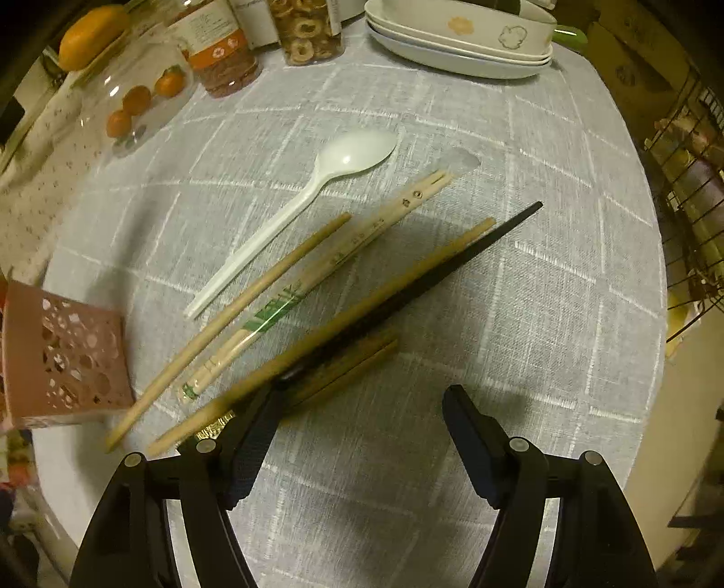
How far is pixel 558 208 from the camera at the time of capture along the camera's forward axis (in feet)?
0.420

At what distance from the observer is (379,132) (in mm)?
142

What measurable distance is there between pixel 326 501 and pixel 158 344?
0.429ft

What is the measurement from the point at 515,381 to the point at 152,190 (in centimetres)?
27.7

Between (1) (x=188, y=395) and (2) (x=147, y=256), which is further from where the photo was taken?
(2) (x=147, y=256)

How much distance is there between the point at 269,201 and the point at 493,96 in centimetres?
18.4

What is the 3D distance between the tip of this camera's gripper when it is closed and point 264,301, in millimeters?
68

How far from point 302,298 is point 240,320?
3.6 centimetres

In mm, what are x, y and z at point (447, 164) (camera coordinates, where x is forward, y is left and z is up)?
(137, -48, 88)

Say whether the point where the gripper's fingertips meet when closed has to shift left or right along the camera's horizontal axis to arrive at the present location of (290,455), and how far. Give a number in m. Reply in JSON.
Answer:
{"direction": "left", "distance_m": 0.036}

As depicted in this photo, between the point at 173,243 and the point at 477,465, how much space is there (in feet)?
0.652

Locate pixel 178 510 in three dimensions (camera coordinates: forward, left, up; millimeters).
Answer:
(117, 120, -125)

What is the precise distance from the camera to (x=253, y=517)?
0.376ft

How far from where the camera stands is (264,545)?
0.111 meters

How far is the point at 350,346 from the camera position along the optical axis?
0.125 meters

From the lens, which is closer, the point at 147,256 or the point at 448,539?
the point at 448,539

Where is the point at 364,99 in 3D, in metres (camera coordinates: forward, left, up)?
(0.151, 0.000, 0.153)

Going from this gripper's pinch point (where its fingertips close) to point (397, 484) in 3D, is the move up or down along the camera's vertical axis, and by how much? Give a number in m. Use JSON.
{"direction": "down", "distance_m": 0.042}

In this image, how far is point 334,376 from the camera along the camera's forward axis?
0.124m

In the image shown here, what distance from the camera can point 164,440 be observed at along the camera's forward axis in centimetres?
12.2

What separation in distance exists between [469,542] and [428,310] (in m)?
0.126

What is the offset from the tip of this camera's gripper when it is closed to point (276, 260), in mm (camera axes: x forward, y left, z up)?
(7, 46, 66)

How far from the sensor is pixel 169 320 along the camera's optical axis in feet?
0.448

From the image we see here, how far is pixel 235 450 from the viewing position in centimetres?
7.1

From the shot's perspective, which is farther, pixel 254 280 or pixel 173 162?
pixel 173 162
